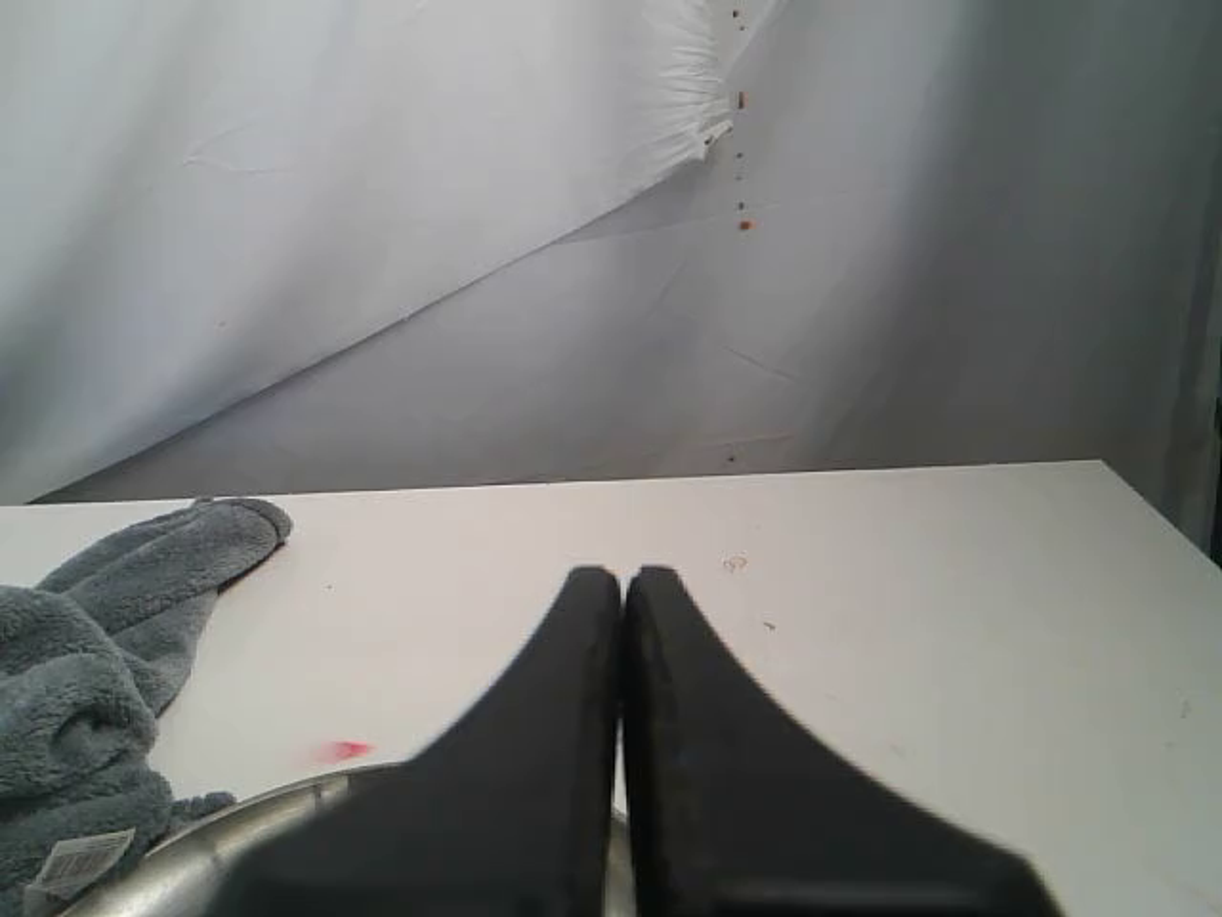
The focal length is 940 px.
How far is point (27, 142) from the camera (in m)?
0.852
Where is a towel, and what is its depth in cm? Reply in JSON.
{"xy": [96, 640], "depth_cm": 42.3}
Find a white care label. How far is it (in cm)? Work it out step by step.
Pixel: (79, 860)
Opposite edges: (66, 840), (94, 879)
Size in the image = sqrt((94 - 66)^2 + (879 - 840)^2) = 48 px
Physical size ≈ 1.8 cm
Distance from the camera = focal length * physical size / size in the image = 940 * 1.8 / 48 = 35.2 cm
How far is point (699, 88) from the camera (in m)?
0.867
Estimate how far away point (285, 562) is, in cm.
62.2
